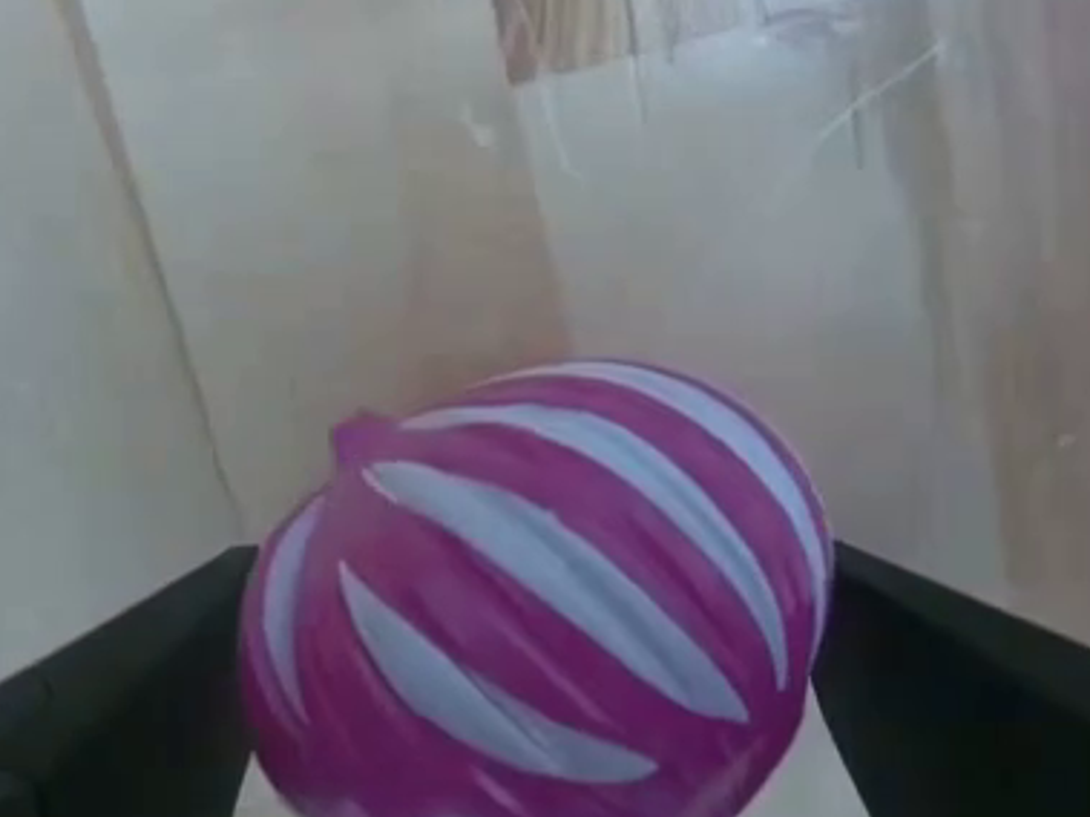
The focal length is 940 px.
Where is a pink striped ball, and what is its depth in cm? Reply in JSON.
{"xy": [536, 599], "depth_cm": 7.3}
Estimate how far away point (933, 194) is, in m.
0.100
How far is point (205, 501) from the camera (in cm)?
11.5
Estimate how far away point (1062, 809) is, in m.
0.066
